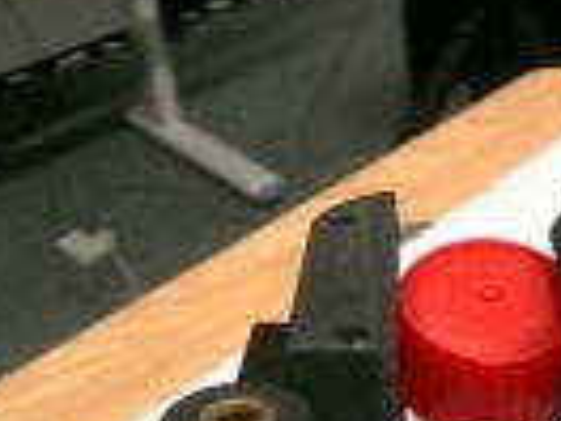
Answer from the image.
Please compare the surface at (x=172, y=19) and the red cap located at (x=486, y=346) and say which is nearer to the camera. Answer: The red cap located at (x=486, y=346)
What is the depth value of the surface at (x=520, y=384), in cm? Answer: About 8.0 cm
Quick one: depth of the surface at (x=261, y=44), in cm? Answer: About 235.4 cm
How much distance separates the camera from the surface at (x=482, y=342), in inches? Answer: About 3.2 in
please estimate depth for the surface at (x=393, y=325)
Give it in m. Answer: About 0.082 m
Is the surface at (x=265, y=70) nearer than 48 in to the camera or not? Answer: No
